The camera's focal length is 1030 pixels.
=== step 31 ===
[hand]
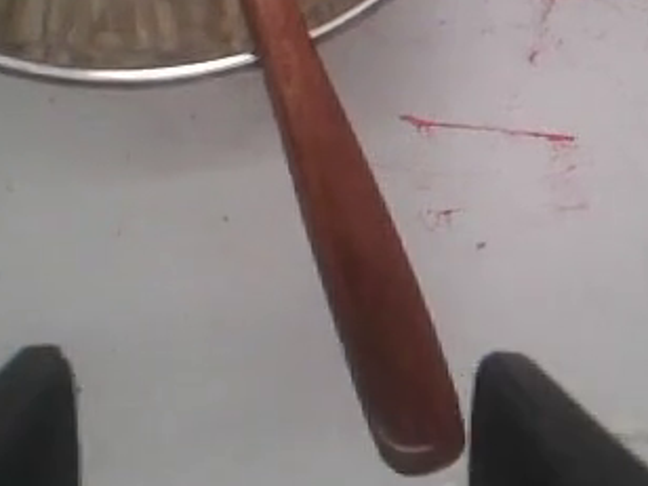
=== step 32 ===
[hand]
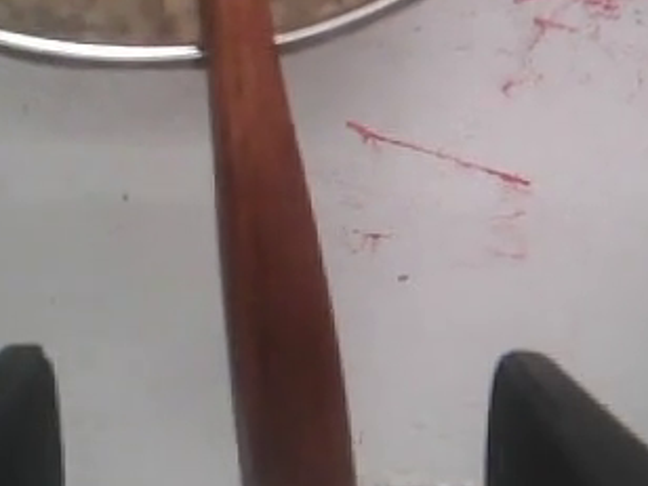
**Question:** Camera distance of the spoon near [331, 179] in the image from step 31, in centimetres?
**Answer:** 15.4 centimeters

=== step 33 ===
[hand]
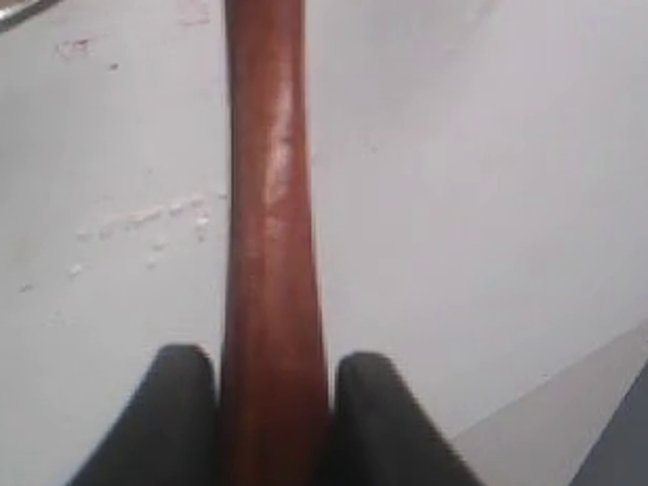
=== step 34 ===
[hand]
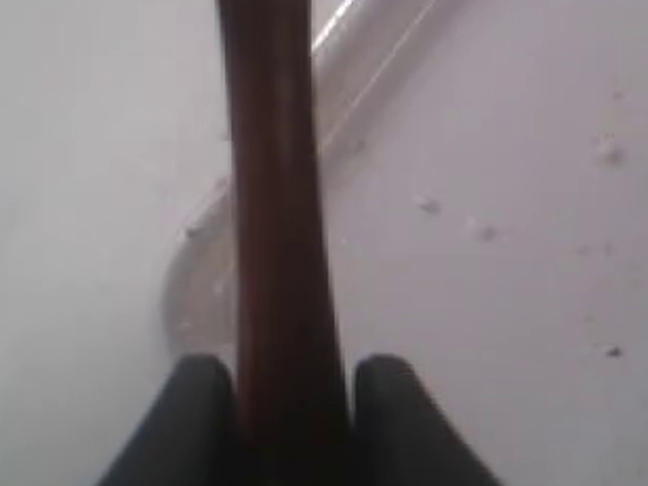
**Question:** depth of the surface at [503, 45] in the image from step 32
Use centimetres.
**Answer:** 21.0 centimeters

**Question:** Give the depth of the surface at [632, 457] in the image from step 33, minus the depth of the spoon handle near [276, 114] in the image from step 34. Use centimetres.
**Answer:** 111.8 centimeters

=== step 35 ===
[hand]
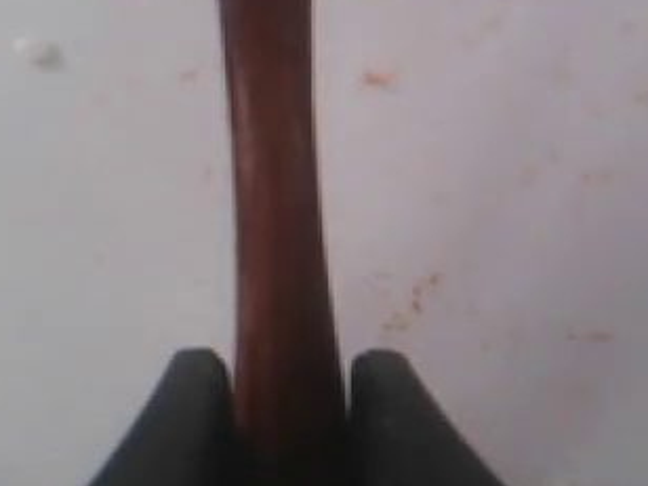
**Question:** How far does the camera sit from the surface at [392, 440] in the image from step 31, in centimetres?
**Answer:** 16.8 centimeters

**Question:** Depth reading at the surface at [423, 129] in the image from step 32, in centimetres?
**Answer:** 21.5 centimeters

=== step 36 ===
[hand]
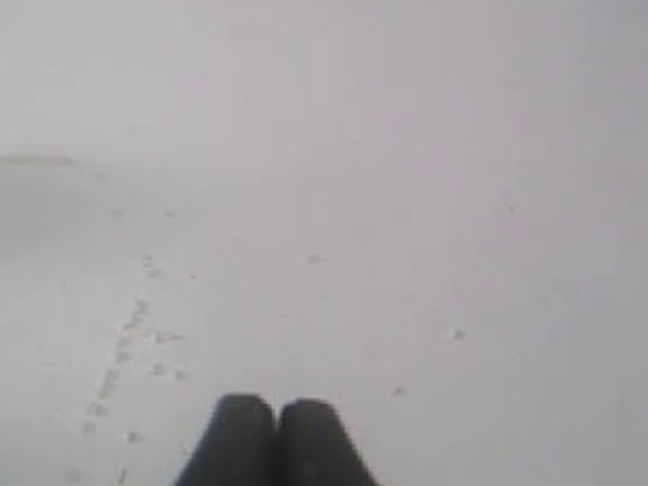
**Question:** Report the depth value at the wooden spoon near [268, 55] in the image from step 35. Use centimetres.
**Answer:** 9.9 centimeters

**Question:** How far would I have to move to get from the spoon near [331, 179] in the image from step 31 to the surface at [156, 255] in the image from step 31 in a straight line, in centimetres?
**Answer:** 9.7 centimeters

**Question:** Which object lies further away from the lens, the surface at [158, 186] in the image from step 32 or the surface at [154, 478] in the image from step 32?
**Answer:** the surface at [154, 478] in the image from step 32

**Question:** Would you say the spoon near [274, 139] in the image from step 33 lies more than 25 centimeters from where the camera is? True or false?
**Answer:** false

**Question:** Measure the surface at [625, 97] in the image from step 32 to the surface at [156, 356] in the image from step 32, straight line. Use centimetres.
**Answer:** 11.5 centimeters

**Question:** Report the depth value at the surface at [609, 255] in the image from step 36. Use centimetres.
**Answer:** 41.3 centimeters

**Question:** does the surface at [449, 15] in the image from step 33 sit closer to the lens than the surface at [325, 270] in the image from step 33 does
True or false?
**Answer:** true

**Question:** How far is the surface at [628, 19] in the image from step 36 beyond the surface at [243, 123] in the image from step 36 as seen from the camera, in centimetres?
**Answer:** 9.9 centimeters

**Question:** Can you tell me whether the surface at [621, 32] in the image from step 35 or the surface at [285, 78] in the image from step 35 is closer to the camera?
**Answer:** the surface at [285, 78] in the image from step 35

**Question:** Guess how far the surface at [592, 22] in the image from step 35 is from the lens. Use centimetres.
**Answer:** 14.7 centimeters

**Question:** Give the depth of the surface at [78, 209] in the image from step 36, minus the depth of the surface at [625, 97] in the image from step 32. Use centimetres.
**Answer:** 19.9 centimeters

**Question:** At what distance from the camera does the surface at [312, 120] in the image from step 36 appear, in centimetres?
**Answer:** 48.6 centimeters

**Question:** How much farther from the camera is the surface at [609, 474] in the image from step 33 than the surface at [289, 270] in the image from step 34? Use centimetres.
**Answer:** 113.0 centimeters

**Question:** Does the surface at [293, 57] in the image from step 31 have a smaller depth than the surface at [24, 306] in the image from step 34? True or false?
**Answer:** true

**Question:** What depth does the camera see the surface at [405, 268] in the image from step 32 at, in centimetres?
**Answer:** 23.1 centimeters

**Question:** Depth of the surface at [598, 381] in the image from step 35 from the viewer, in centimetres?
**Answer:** 15.9 centimeters

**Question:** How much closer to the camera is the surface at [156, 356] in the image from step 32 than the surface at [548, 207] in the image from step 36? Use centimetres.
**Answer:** 21.1 centimeters

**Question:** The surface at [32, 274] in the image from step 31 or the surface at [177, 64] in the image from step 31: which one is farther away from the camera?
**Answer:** the surface at [32, 274] in the image from step 31

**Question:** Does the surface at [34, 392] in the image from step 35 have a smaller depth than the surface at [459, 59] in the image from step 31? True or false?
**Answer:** true

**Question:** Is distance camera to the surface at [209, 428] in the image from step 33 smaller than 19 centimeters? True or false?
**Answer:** true

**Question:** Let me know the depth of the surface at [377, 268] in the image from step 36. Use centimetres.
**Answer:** 40.2 centimeters

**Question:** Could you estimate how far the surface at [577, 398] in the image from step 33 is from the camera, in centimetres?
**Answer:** 70.3 centimeters

